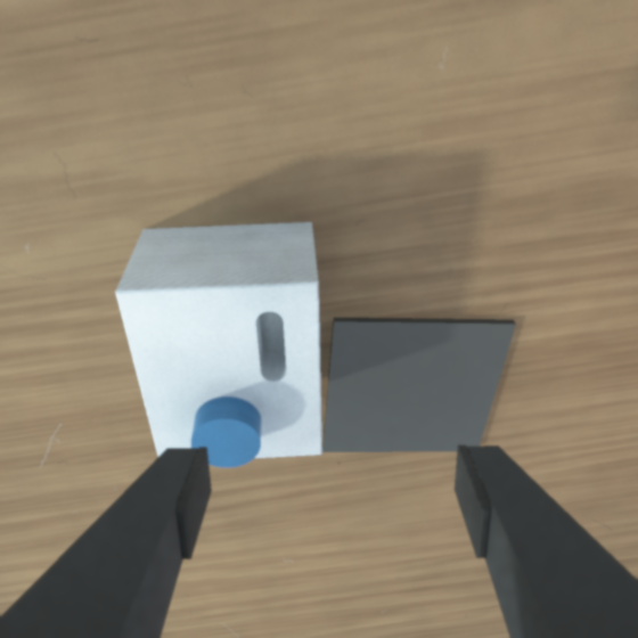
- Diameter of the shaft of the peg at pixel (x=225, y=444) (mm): 21mm
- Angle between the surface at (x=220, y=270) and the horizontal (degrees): 90 degrees
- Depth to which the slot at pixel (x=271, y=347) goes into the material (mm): 14mm
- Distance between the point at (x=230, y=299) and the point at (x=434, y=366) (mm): 94mm
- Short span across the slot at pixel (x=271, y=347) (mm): 8mm
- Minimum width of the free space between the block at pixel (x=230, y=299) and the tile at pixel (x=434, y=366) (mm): 4mm
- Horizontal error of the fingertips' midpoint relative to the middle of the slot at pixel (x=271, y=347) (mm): 14mm
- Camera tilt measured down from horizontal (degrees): 55 degrees
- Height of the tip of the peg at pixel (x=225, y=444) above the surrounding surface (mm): 10mm
